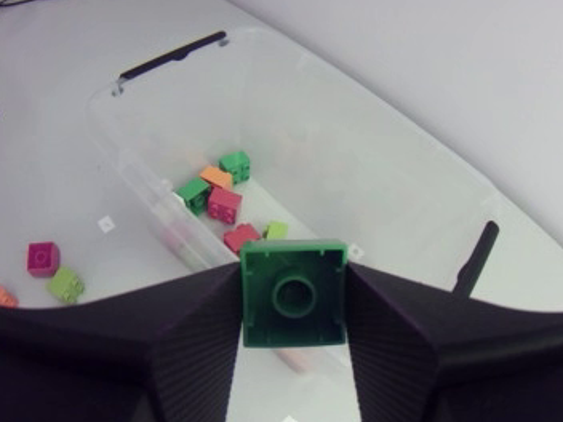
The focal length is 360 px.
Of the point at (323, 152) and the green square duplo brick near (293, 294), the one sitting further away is the point at (323, 152).
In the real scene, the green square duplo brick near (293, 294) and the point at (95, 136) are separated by 196 millimeters, point to point.
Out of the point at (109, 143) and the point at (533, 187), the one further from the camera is the point at (533, 187).
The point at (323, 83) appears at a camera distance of 299 millimeters.
